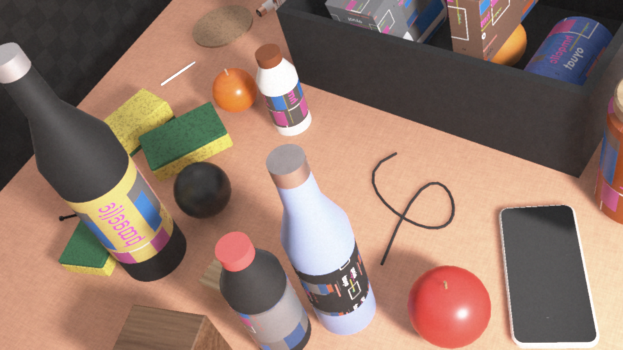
The estimated depth of the bottle seen at 261,294 from the camera is 21.3 inches.
The phone seen at 546,278 appears at a camera distance of 23.8 inches.
In camera coordinates, point 494,214 has a depth of 26.4 inches.
Of the ball seen at 201,189 and point 451,310, the lower depth value goes to point 451,310.
The phone seen at 546,278 and the bottle seen at 261,294 are 10.6 inches apart.
Taking depth into account, point 560,150 and point 494,214 are 3.7 inches apart.
